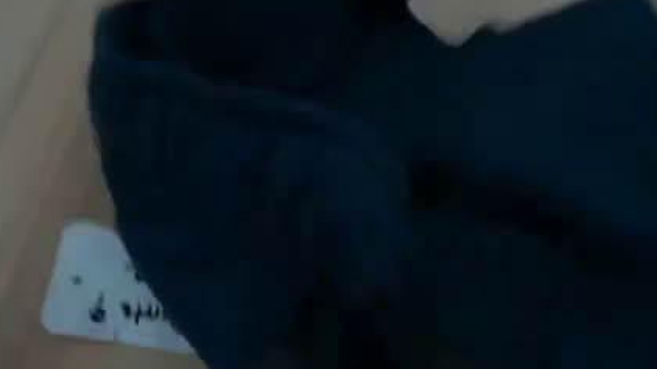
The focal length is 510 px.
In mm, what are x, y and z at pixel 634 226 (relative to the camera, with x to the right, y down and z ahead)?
(124, 17, 204)

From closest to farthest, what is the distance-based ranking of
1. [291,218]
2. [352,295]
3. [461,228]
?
1. [352,295]
2. [291,218]
3. [461,228]

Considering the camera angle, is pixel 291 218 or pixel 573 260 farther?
pixel 573 260

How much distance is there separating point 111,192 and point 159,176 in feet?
0.066

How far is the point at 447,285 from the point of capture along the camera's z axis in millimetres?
181

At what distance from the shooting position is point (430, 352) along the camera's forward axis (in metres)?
0.072

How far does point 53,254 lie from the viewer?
16.2 cm

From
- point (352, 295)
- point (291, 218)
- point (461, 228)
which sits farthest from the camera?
point (461, 228)

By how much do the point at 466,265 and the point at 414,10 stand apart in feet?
0.396

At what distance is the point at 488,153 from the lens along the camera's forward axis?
7.98 inches

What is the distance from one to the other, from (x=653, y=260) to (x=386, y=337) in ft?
0.587

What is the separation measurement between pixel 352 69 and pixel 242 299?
0.334ft

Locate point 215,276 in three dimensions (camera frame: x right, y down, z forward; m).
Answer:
(-0.035, 0.029, 0.156)

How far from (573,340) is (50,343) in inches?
7.18

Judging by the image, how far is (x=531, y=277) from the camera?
0.629ft

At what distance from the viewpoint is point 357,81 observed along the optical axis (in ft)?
0.663

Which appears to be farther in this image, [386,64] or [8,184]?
[386,64]

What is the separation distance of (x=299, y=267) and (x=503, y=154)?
103 millimetres

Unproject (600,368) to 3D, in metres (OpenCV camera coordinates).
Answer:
(0.100, 0.068, 0.182)

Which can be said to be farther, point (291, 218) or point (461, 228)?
point (461, 228)

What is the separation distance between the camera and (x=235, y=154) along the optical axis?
161mm

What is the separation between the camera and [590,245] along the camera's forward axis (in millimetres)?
203

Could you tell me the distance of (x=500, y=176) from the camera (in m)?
0.199
